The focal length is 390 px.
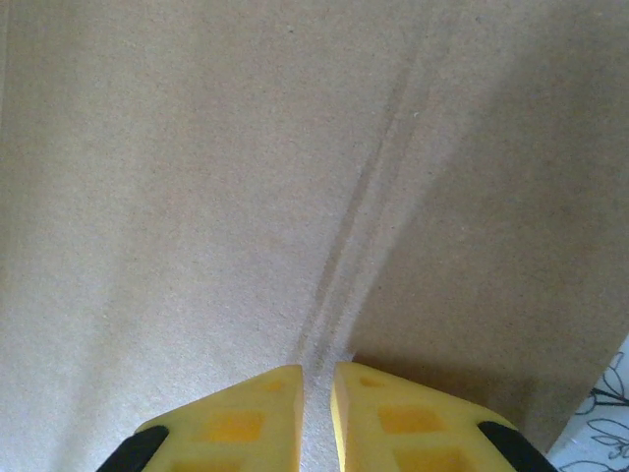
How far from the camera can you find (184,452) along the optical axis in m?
0.057

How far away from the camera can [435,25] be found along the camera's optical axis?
7.5cm

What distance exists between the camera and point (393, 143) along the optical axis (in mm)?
81

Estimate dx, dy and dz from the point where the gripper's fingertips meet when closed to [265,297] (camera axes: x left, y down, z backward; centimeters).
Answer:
(1.5, -2.0, -0.7)

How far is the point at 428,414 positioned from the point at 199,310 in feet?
0.230

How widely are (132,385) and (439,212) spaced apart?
118mm

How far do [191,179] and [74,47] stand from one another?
67 millimetres

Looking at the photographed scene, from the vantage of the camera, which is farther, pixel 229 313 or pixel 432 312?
pixel 229 313

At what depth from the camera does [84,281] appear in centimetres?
13.7

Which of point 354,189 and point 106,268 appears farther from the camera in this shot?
point 106,268

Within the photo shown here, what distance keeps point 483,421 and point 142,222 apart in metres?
0.105

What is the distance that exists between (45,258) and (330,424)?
0.412ft

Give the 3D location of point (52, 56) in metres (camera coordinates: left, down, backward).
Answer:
(0.091, -0.062, -0.131)

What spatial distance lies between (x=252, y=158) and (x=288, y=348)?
1.94 inches

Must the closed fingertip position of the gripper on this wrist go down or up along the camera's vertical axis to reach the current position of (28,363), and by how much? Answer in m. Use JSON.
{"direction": "down", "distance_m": 0.020}

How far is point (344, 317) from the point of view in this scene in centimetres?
9.0

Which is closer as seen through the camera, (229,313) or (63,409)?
(229,313)

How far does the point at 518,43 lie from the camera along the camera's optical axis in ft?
0.225

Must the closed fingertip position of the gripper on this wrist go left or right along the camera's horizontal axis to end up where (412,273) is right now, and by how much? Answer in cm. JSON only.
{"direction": "right", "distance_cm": 1.9}

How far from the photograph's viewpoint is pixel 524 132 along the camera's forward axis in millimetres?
70

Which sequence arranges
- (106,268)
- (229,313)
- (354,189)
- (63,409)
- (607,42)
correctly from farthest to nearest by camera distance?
(63,409) → (106,268) → (229,313) → (354,189) → (607,42)

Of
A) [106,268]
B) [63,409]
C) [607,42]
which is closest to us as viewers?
[607,42]

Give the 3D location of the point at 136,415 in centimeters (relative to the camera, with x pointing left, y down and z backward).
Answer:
(6.3, 6.3, -13.3)

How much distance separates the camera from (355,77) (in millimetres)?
83

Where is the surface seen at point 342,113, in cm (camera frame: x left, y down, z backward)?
(-0.6, -2.7, -8.5)

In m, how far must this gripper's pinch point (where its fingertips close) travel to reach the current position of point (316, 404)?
0.008

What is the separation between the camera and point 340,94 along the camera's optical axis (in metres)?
0.085
